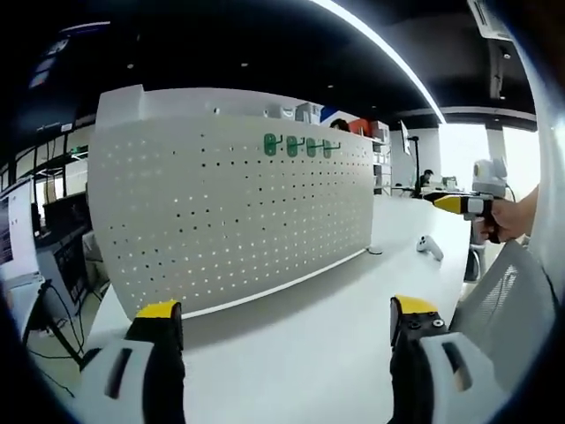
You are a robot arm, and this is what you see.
1. How far away from the viewer does the surface at column 415, row 122 sit?
~4.00 m
2. What distance separates the surface at column 163, row 93 from the camera?
~1.90 m
3. I'd like to know how much farther the surface at column 353, row 292 is than the surface at column 179, row 296 from where the camera is.
~0.09 m
4. What's the depth to the surface at column 273, row 336?
~0.27 m
